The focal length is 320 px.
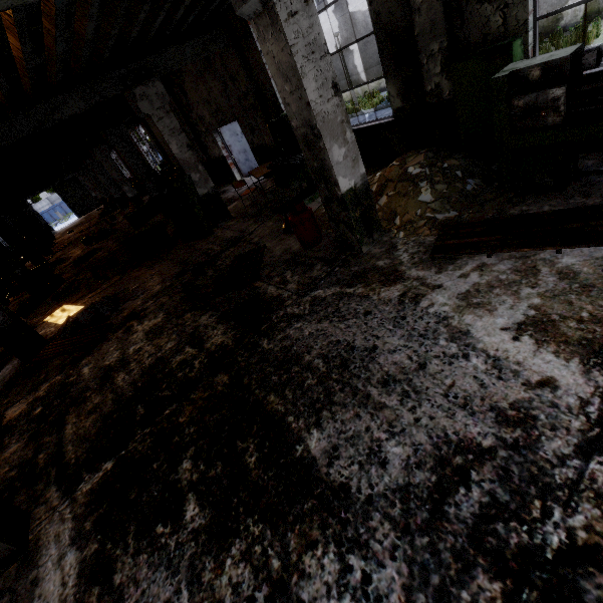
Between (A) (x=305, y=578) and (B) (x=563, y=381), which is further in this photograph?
(B) (x=563, y=381)

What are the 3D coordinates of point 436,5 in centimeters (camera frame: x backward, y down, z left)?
(-494, -457, -209)

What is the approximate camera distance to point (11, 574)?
3.23 metres

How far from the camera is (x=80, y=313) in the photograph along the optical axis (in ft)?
25.5

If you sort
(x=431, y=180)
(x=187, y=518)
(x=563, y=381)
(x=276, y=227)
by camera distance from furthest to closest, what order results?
(x=276, y=227)
(x=431, y=180)
(x=187, y=518)
(x=563, y=381)

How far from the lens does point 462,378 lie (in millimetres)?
2864

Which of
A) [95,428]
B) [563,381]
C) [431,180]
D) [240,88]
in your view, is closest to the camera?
[563,381]

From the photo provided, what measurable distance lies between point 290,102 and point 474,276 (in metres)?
3.21

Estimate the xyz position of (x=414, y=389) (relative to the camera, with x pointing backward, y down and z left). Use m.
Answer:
(-2.97, 0.81, -1.05)

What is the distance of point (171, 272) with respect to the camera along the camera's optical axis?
843cm

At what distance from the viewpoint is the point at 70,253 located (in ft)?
60.5

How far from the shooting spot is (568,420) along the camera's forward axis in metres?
2.29

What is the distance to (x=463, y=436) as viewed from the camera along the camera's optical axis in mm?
2496

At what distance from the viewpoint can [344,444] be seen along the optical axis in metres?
2.84

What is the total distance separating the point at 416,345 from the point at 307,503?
180 cm

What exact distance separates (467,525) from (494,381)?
3.76ft

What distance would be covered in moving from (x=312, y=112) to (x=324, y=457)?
394cm

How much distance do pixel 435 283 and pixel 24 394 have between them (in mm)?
7801

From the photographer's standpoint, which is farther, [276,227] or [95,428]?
[276,227]

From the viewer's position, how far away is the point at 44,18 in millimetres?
4581

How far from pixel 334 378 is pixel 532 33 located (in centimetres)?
568

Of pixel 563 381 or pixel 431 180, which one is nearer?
pixel 563 381

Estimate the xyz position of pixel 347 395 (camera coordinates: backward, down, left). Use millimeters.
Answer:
(-3219, 939, -462)
